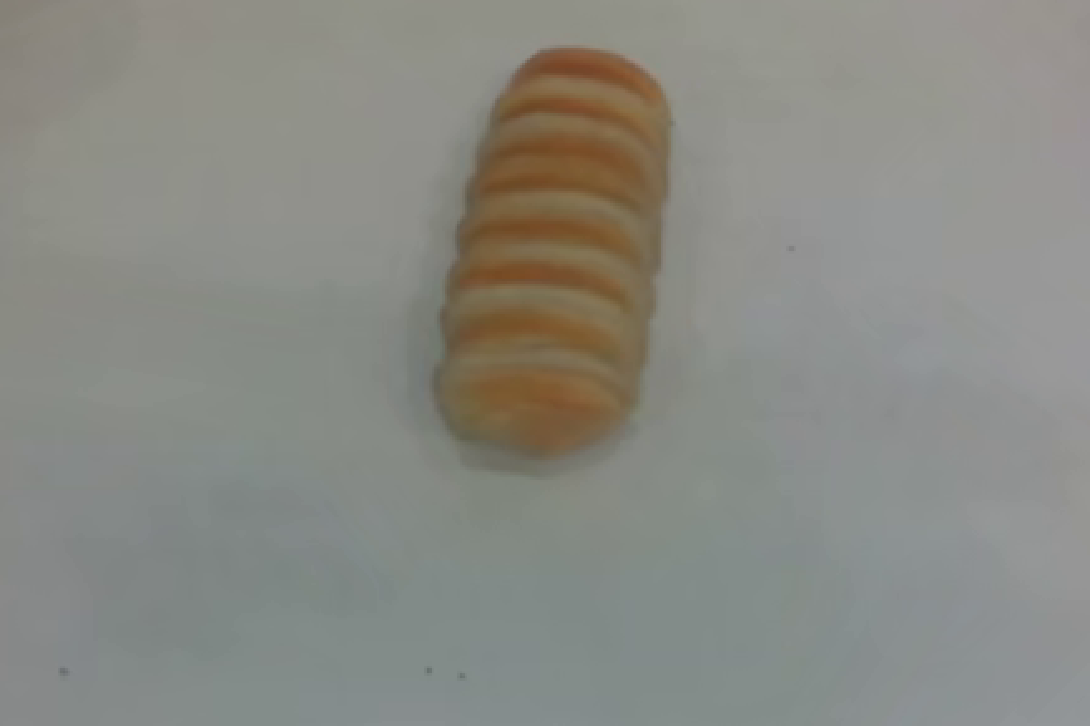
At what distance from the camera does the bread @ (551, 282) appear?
roughly 458mm
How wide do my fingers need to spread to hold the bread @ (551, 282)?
roughly 63mm
